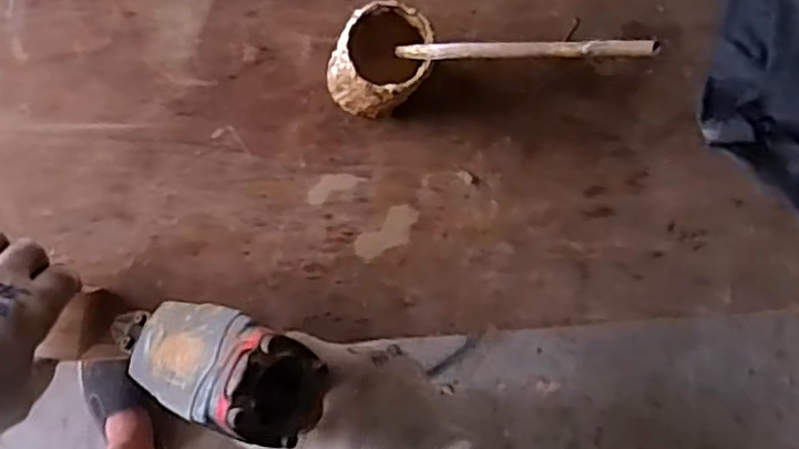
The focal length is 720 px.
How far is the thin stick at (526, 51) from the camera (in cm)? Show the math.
Edges: (393, 51), (660, 48)
Actual span ≈ 15.6 cm
Span in the image = sqrt((660 - 393)^2 + (51 - 48)^2) = 267 px
Distance = focal length * actual span / span in the image = 720 * 15.6 / 267 = 42.1 cm
